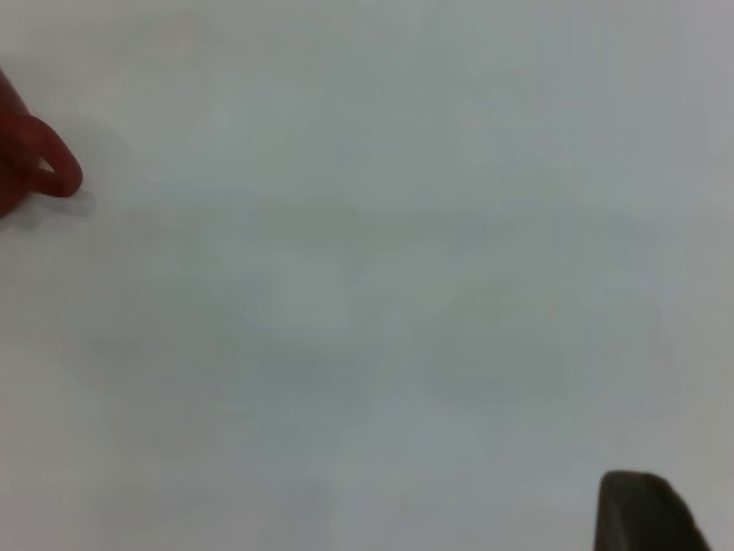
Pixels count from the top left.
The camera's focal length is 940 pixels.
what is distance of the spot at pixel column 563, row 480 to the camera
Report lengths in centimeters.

49.2 cm

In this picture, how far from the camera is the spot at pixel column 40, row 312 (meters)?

0.534 m

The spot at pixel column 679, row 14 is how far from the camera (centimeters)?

65.3 cm

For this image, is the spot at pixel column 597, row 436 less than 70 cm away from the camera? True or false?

true

